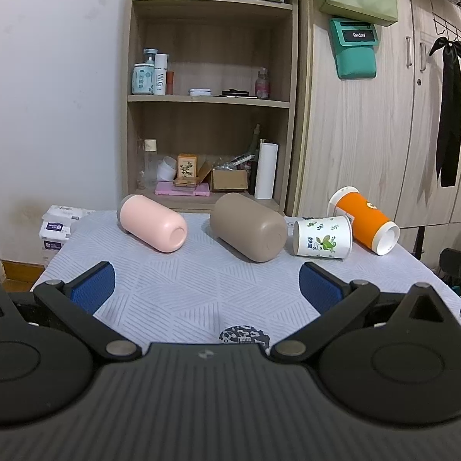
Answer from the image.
Q: Which of the pink cup at pixel 143,217 or the orange cup at pixel 375,231 could be slid left, as the camera sees it, without getting any closer to the other?
[A] the pink cup
[B] the orange cup
A: A
Q: If a flashlight at the pink cup at pixel 143,217 were aimed straight at the orange cup at pixel 375,231, which way across the photo would its beam point, right or left?
[A] left
[B] right
A: B
Q: To set a cup down as far from the leaf-print cup at pixel 326,238 as possible, which side of the image should it go on, right or left?
[A] right
[B] left
A: B
